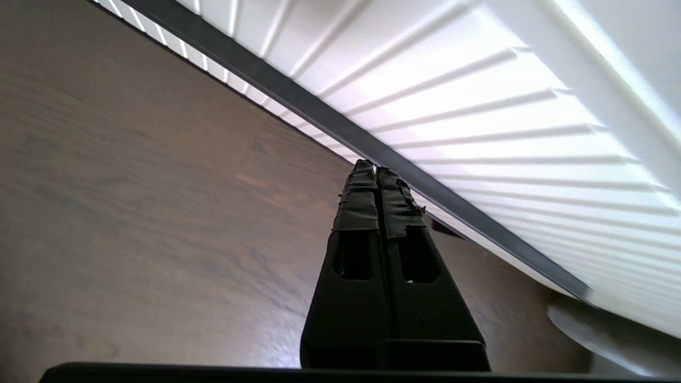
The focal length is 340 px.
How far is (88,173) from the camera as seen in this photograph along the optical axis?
1.344 ft

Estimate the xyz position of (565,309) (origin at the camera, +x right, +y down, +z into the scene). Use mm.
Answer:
(456, 237, 678)

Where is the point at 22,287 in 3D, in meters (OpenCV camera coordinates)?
(-0.382, 0.113, 0.397)

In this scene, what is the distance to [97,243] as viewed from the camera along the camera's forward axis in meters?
0.420

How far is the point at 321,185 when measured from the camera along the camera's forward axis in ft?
1.699

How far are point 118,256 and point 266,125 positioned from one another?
0.847 feet

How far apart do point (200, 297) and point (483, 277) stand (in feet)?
1.655

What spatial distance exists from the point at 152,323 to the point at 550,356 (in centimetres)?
79.7

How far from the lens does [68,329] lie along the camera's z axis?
0.418m

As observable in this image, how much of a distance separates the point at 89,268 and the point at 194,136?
211 millimetres

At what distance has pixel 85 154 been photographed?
40.7 centimetres

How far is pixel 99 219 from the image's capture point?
41.9cm

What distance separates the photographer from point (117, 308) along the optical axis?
436mm

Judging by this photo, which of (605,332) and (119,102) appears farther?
(605,332)

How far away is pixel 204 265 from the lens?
18.48 inches

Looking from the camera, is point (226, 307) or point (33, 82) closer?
point (33, 82)

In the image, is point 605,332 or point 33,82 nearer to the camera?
point 33,82
